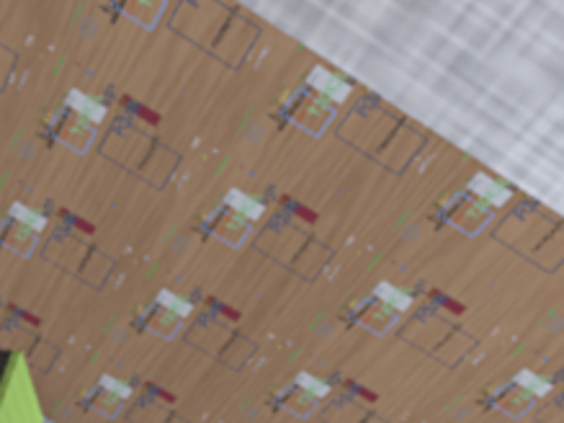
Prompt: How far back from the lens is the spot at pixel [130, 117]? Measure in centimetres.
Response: Close to 141.1 cm.

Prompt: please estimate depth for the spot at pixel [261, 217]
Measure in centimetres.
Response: About 144.5 cm from the camera.

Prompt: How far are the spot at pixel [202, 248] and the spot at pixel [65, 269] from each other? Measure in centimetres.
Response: ~22.0 cm

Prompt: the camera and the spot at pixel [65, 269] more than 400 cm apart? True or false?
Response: False

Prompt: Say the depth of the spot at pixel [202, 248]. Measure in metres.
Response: It's 1.510 m away.

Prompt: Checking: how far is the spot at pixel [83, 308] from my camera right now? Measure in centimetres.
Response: Approximately 165.1 cm.

